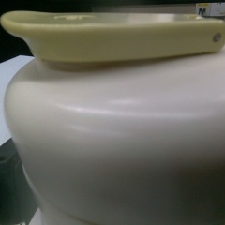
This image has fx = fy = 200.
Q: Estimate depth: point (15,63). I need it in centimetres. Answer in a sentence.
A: Point (15,63) lies at roughly 53.0 centimeters from the camera.
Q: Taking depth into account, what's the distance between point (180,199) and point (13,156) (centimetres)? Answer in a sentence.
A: Going straight from point (180,199) to point (13,156) covers 5.1 centimeters.
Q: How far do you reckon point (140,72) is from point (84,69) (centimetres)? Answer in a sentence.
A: The straight-line distance between point (140,72) and point (84,69) is 1.8 centimeters.
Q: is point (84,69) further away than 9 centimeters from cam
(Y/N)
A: N
